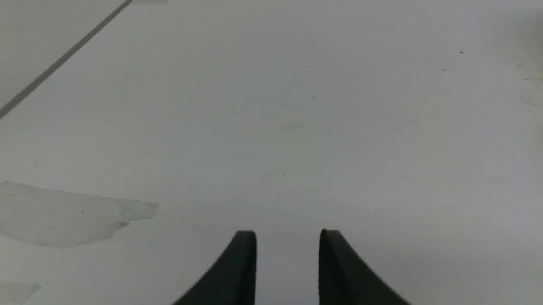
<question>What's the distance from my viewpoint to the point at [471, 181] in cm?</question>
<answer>28.4</answer>
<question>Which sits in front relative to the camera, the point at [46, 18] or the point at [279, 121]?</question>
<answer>point at [279, 121]</answer>
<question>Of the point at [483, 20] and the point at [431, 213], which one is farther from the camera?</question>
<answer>point at [483, 20]</answer>
